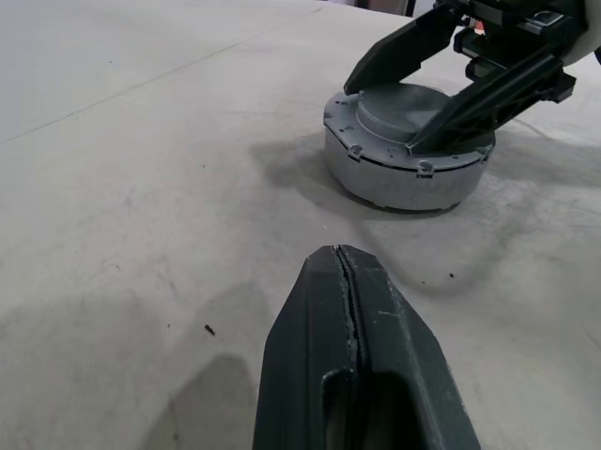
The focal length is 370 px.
[INFO] the spot at (183, 277) observed depth (centimetres): 15
[INFO] the spot at (408, 260) camera range (centimetres): 17
[INFO] closest to lens, the spot at (162, 226) or the spot at (266, 181): spot at (162, 226)
[INFO] depth at the spot at (485, 139) (centimetres): 19
[INFO] the spot at (334, 327)-the spot at (32, 389) closer to camera: spot at (334, 327)
[INFO] distance the spot at (408, 260) to the spot at (266, 181) (centimetres): 9
